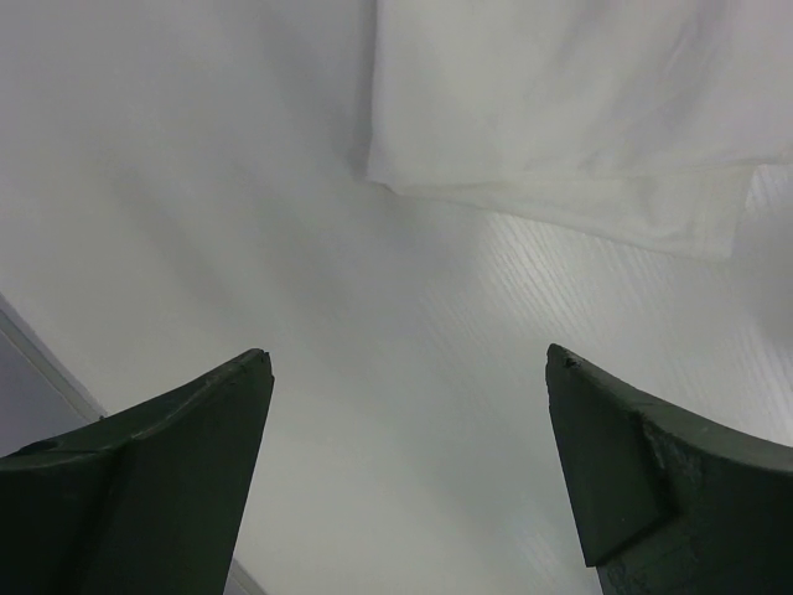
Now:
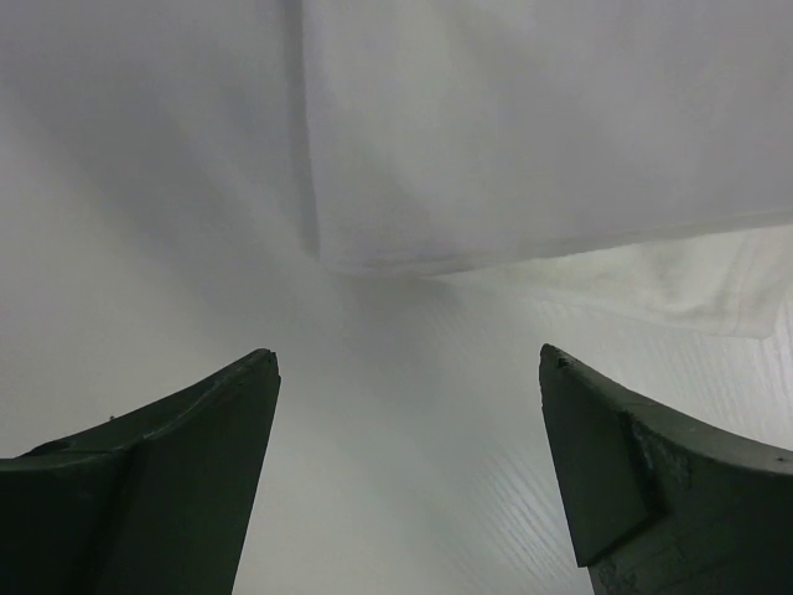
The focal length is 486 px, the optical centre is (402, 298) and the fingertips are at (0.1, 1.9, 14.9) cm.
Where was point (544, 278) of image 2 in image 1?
[553, 204]
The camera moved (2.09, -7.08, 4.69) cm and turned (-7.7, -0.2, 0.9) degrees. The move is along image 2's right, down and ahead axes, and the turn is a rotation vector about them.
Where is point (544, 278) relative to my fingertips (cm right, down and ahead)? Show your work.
In image 1: (553, 204)
Lens distortion: small
Without the rotation = (553, 204) rotated by (7.7, 0.2, -0.9) degrees = (558, 131)
Parallax in y = 131 - 278 = -147 px
Pixels from centre = 131 - 298 = -167 px
Depth = (focal length × move down - pixels from centre × move ahead) / parallax = (486 × (-7.08) - (-167) × 4.69) / (-147) = (-3440.88 - (-783.23)) / (-147) = -2657.65 / (-147) = 18.1 cm
Right of the camera = (x - centre x) × depth / focal length = (544 - 402) × 18.1 / 486 = 5.3 cm
Down from the camera = (y - centre y) × depth / focal length = (278 - 298) × 18.1 / 486 = -0.7 cm
Offset = (right, down, depth) - fingertips = (5.3, -0.7, 18.1) - (0.1, 1.9, 14.9) = (5.2, -2.6, 3.2) cm
Is that point where the fingertips would close? no
